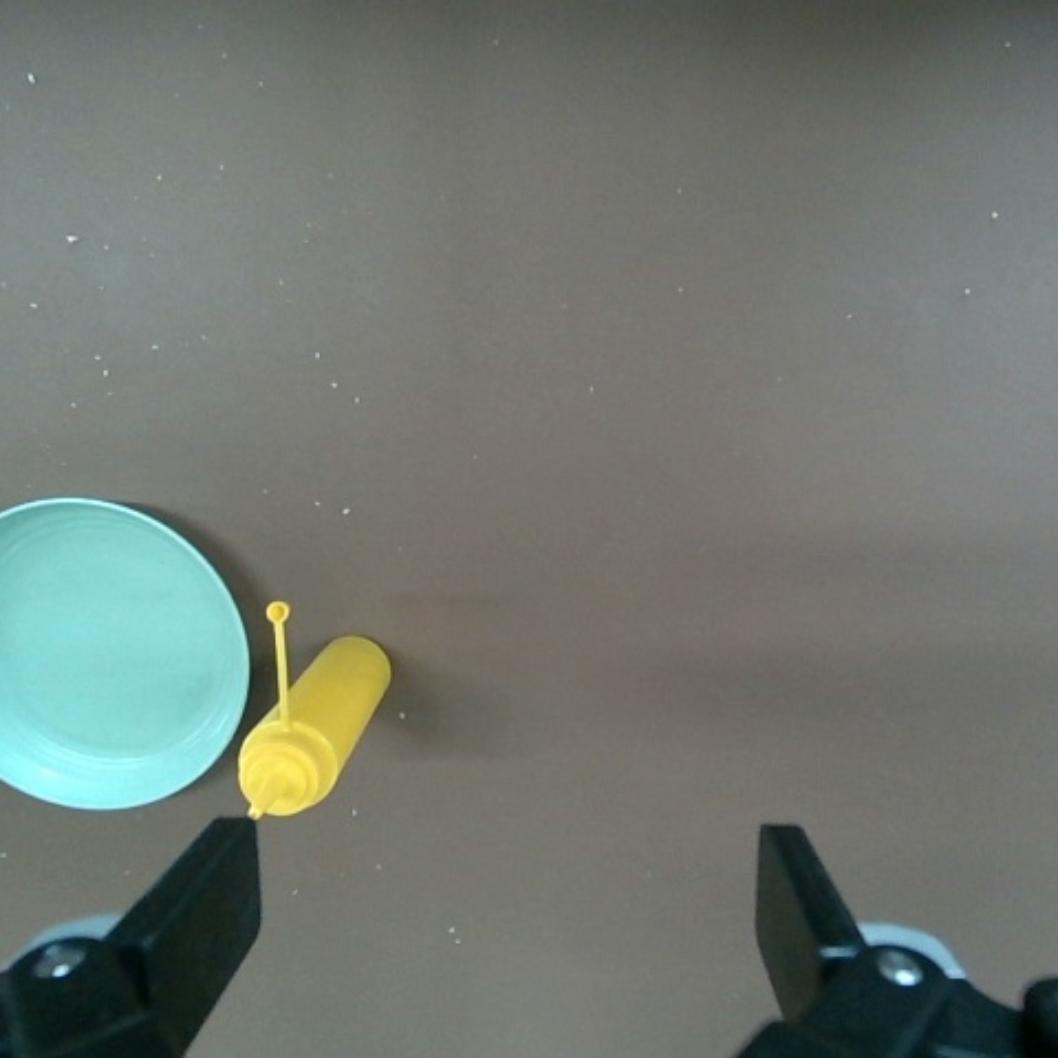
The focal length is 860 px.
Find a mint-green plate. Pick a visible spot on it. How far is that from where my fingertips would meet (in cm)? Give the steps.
Where the fingertips would meet: at (515, 843), depth ≈ 16.4 cm
Mint-green plate: at (84, 640), depth ≈ 53.6 cm
Forward = object depth - fingertip depth = 53.6 - 16.4 = 37.2 cm
Right of the fingertips ≈ -29.8 cm
Down from the fingertips ≈ 0.8 cm
Straight-line distance = √(forward² + right² + down²) = √(37.2² + (-29.8)² + 0.8²) = 47.7 cm
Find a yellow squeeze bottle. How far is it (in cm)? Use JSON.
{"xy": [294, 754], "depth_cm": 39.2}
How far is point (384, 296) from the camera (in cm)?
50.5
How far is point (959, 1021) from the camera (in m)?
0.10
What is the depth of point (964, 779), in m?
0.56
